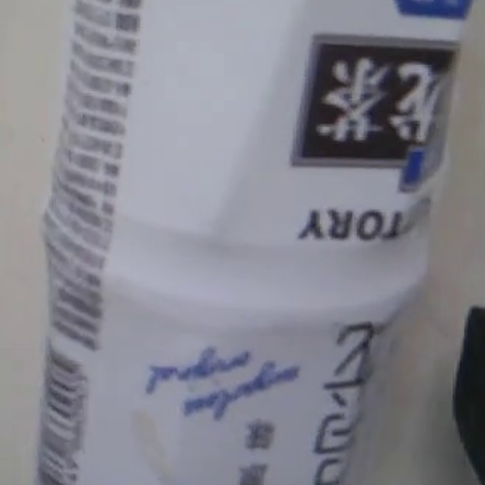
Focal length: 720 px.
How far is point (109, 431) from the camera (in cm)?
10.6
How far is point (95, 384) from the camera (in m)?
0.106
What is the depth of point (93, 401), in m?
0.107
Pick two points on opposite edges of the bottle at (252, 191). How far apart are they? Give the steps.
Physical size ≈ 5.3 cm
Opposite edges: (55, 167), (428, 214)
Size in the image = sqrt((428 - 55)^2 + (214 - 167)^2) = 376 px
